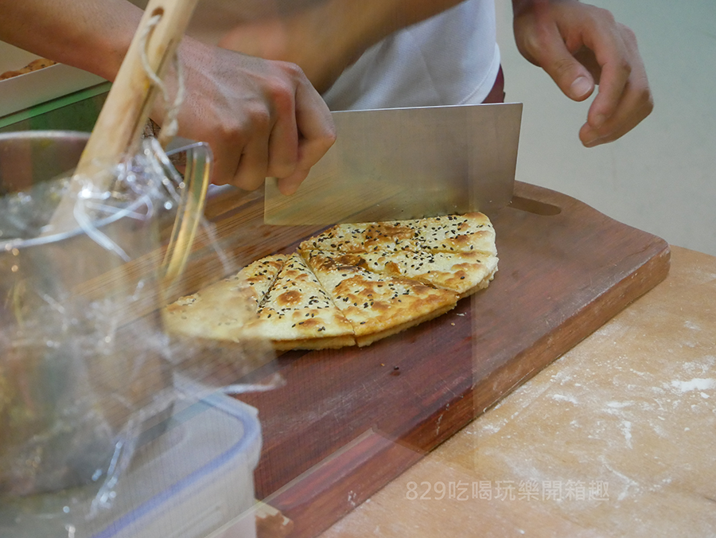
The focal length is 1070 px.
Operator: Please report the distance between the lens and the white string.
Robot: Approximately 0.684 metres.
